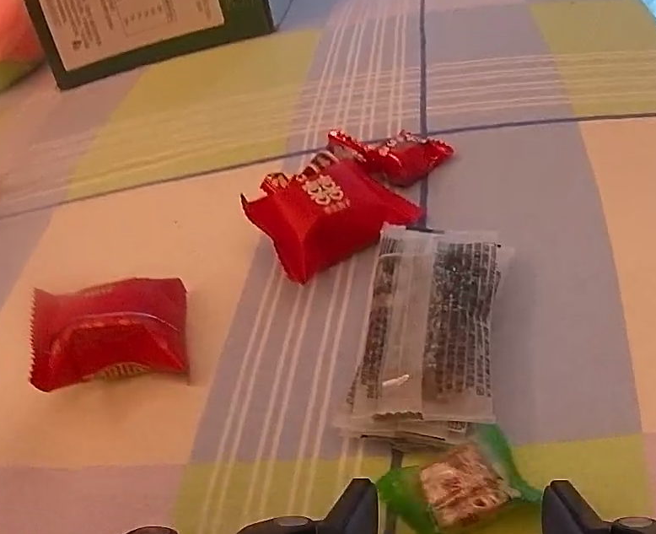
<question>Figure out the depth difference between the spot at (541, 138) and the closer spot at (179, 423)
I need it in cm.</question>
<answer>6.7</answer>
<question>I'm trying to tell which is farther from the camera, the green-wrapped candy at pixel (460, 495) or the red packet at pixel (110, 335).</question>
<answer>red packet</answer>
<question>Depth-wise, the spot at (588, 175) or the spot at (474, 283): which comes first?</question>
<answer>spot at (474, 283)</answer>
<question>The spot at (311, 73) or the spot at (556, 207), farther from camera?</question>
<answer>spot at (311, 73)</answer>
